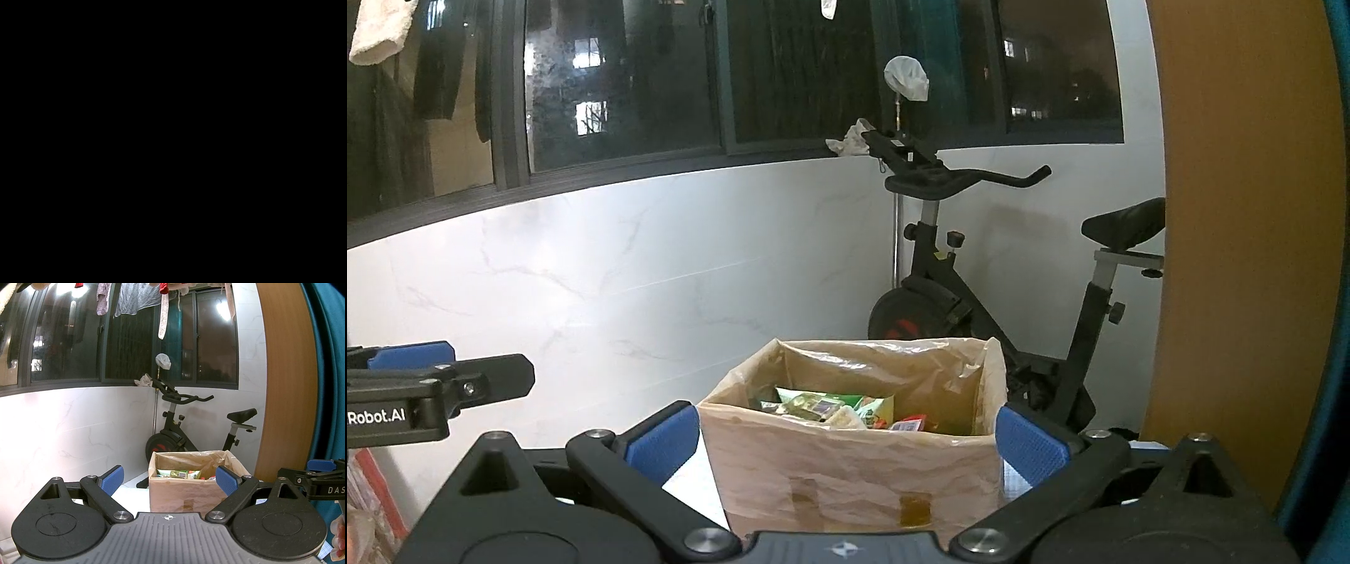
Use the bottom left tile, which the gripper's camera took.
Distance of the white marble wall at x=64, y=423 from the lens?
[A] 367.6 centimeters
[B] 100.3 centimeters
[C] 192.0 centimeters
B
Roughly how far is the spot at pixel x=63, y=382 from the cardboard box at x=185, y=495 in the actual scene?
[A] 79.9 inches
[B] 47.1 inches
B
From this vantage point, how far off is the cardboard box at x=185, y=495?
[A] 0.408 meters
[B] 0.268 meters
A
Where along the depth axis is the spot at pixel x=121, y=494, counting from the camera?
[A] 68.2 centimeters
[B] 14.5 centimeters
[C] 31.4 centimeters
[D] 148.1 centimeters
A
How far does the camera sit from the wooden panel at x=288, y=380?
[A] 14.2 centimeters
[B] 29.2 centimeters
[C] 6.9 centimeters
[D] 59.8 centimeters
D
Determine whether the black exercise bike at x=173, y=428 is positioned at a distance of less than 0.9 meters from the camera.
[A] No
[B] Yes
A
